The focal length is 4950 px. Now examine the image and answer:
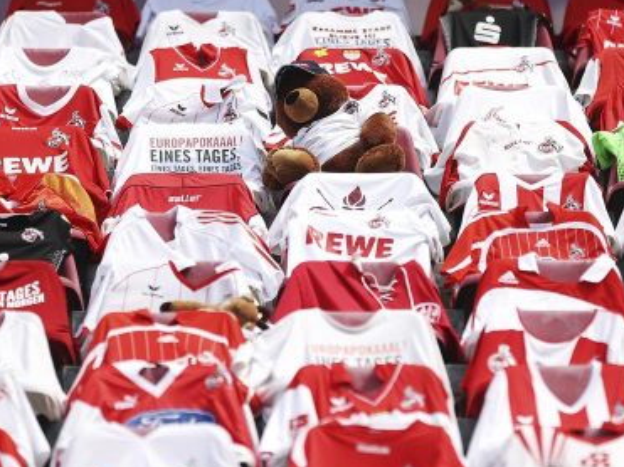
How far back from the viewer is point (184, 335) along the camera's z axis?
17.0 metres

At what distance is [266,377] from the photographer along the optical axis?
1692 cm

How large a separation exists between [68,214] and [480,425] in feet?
11.2

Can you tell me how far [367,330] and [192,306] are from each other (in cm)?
70

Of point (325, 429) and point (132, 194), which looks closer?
point (325, 429)

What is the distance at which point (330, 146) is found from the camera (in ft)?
66.9

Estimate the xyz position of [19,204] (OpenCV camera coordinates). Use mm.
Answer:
(-1162, -117, 19652)

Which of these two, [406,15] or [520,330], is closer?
[520,330]

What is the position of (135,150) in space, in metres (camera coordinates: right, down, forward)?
(-0.74, -0.35, 20.60)

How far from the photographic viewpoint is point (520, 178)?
19.9 m

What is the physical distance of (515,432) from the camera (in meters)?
15.9

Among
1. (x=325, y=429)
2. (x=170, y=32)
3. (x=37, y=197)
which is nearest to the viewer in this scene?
(x=325, y=429)

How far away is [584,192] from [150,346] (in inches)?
131

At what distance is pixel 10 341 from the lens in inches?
683

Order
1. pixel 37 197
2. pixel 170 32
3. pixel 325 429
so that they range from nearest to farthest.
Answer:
pixel 325 429 → pixel 37 197 → pixel 170 32

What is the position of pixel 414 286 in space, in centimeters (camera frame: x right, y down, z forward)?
(38, 19, 1818)

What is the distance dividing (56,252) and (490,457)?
10.4ft

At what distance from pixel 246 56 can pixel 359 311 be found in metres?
4.90

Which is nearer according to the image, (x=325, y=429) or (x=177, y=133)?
(x=325, y=429)

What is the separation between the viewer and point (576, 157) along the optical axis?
20695 mm

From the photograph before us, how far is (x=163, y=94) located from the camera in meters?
21.9

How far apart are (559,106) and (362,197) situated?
2.09 m

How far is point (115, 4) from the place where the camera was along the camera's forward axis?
971 inches
